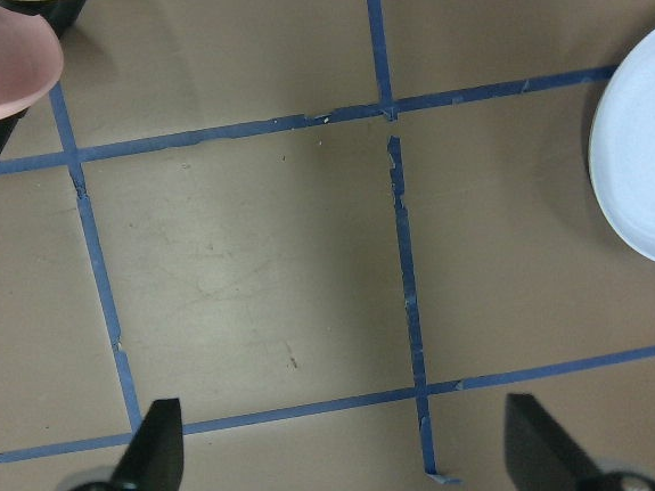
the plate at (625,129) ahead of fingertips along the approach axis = 26.1 cm.
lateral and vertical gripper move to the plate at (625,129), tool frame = 23.8 cm right, then 9.9 cm up.
